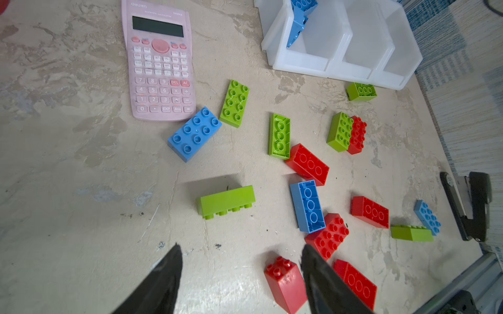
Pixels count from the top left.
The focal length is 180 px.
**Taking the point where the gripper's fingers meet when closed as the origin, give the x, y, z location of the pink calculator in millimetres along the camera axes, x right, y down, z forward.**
(-111, -206, 138)

